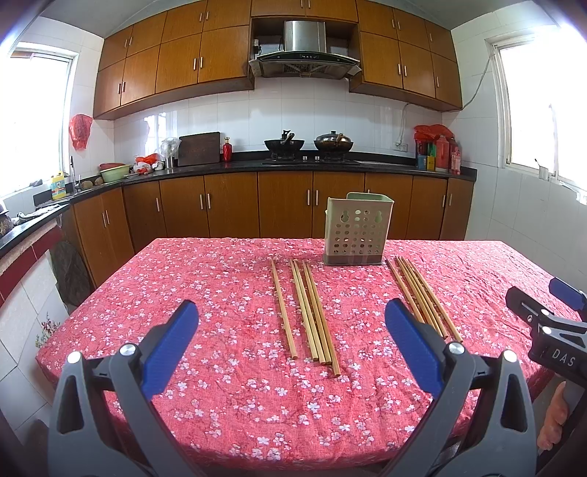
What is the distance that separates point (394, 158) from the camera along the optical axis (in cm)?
200.7

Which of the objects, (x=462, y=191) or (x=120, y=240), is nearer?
(x=120, y=240)

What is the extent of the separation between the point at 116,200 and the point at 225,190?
940 millimetres

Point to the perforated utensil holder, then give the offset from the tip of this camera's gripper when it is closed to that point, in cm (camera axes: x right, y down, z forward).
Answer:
[357, 229], offset (13.0, -5.6, 30.6)

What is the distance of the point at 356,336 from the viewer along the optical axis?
11.06 inches

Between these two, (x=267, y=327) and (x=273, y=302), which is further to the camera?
(x=273, y=302)

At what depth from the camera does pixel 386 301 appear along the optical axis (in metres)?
0.35

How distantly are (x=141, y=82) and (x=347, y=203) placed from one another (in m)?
2.12

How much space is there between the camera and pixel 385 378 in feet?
0.69

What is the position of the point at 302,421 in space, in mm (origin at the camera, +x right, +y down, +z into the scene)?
(9, 177, 167)

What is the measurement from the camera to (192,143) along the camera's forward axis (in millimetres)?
1813

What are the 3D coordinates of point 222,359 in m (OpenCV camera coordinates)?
(-0.086, 0.147, 0.240)

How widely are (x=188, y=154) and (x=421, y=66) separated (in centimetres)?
233.6

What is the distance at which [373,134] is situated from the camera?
1.93 meters

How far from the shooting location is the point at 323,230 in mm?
1665

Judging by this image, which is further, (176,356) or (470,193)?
(470,193)

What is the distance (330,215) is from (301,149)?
5.580 feet

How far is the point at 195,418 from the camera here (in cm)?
15.8
